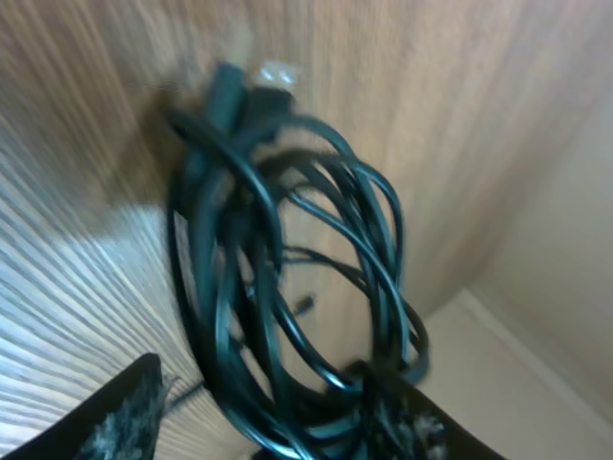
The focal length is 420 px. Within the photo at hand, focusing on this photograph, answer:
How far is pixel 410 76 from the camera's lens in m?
0.230

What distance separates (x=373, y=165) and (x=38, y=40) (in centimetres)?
20.4

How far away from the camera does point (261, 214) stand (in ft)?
0.464

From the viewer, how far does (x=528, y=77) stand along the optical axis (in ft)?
1.073

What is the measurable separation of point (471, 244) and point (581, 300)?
22.1cm

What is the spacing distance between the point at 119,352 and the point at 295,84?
183 mm

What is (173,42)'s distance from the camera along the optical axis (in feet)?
0.435

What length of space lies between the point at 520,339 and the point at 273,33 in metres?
0.849

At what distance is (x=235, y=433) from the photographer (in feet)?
1.820

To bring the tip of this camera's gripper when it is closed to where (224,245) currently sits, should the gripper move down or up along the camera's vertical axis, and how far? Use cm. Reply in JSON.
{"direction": "up", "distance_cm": 2.9}

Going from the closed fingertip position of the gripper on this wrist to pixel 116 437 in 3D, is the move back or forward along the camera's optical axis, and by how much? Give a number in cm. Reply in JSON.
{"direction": "back", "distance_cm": 2.9}

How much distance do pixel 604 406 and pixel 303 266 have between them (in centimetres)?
75.2

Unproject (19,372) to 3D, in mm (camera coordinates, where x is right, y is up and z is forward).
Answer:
(-144, -72, 194)

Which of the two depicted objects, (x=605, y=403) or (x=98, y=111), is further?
(x=605, y=403)

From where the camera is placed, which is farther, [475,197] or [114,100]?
[475,197]

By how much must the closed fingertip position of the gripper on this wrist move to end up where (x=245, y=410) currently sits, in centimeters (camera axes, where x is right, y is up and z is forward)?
(-0.7, -1.7, 2.1)

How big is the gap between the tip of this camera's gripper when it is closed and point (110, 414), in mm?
39

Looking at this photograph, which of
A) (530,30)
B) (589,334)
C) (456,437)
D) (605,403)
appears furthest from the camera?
(605,403)

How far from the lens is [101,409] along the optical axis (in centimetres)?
6.3

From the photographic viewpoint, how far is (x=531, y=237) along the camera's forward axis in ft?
2.210

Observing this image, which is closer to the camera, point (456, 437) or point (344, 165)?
point (456, 437)

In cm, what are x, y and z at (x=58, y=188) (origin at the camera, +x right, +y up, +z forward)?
(-8.9, 1.5, 14.0)

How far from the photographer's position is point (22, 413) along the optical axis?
8.64 inches

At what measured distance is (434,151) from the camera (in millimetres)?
317

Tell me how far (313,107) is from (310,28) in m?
0.040

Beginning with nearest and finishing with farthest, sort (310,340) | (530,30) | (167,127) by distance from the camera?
(167,127), (530,30), (310,340)

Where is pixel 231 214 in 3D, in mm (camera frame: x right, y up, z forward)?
(-26, 6, 144)
